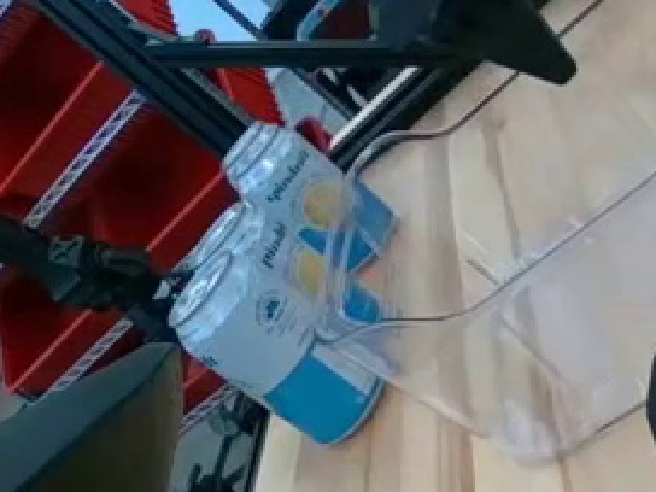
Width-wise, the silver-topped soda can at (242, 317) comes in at 6.2 centimetres.
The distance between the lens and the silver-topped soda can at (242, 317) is 42.5 centimetres.
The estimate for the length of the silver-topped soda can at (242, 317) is 12.8 centimetres.
